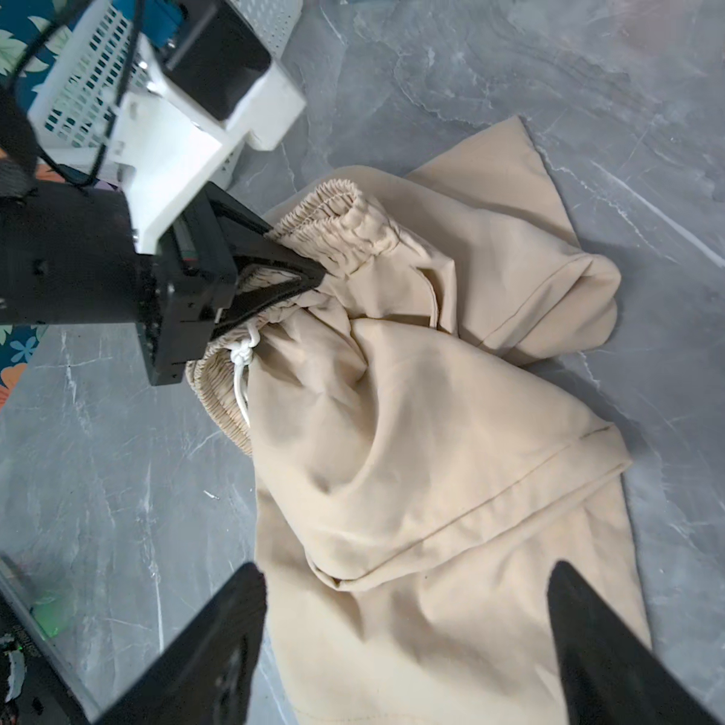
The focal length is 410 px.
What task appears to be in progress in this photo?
Folding or handling a garment.
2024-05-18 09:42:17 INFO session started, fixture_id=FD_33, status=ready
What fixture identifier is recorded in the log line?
FD_33
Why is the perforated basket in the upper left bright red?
The perforated basket is white, not bright red.
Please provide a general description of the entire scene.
A black and white robotic gripper holds the gathered elastic waistband of a beige garment lying on a grey, marble-patterned surface. A white perforated basket and some floral-patterned material are visible in the upper left. Dark, blurred shapes, probably the camera-side gripper's fingers, appear along the bottom edge.
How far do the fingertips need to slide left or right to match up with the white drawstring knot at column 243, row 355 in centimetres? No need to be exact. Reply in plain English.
I'd say 10 centimeters to the left.
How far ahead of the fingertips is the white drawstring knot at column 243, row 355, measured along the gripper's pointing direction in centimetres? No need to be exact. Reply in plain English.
17 centimeters.
